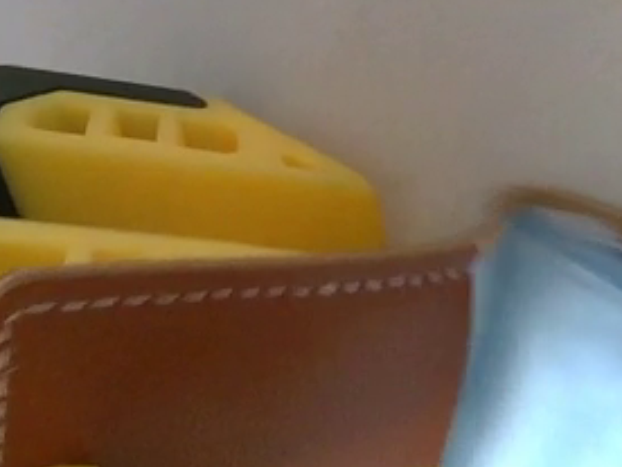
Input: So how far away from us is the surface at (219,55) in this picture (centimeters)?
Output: The surface at (219,55) sits about 17.0 cm away.
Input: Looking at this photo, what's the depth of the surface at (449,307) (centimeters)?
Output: The camera is 11.1 cm from the surface at (449,307).
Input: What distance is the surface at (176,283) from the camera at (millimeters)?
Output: Estimated at 85 mm.
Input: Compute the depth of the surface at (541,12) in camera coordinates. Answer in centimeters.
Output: Looks like 12.6 cm.
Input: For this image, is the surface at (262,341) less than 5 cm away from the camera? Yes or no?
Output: No.
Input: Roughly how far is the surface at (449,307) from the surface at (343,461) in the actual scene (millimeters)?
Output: Roughly 23 mm in a straight line.
